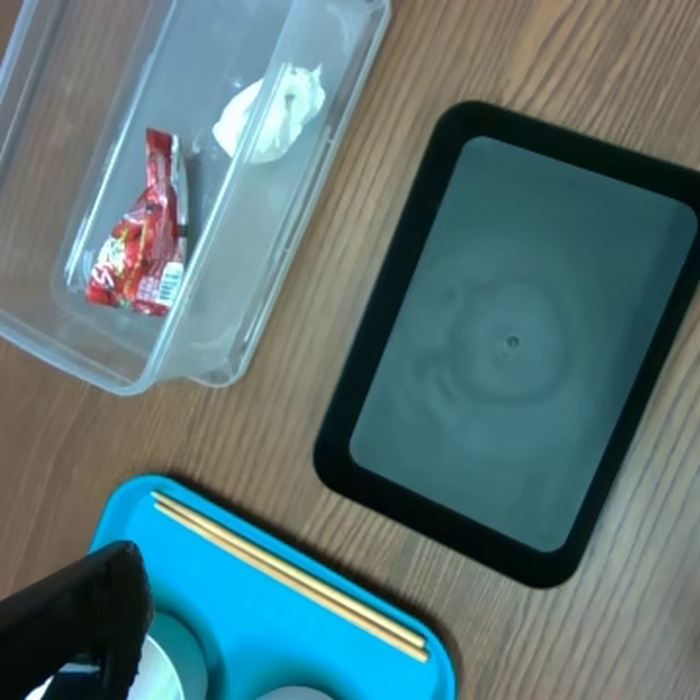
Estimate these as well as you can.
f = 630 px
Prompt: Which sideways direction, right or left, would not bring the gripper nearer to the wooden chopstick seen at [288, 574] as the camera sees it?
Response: right

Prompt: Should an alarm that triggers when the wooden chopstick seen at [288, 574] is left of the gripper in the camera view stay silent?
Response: no

